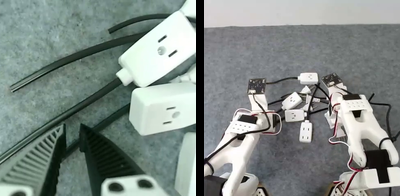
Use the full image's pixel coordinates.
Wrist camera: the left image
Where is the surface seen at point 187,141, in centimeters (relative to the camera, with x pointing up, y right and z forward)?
(-3.5, 7.2, 15.6)

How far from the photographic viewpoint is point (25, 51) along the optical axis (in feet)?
0.407

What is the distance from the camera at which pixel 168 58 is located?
0.128 meters

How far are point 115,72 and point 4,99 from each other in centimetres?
8.3

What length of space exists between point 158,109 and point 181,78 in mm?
43

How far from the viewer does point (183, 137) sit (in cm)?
16.1

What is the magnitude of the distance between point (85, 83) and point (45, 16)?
53 mm

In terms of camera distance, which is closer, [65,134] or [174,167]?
[65,134]

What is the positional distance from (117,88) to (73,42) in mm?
48

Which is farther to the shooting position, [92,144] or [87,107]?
[87,107]

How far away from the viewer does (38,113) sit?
0.133 m

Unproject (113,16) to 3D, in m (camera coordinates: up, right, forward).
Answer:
(0.057, 0.011, 0.131)

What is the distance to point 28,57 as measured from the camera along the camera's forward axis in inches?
4.93

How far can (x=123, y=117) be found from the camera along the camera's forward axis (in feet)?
0.491

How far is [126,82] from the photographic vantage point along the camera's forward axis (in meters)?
0.131

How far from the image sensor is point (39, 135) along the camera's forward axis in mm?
132
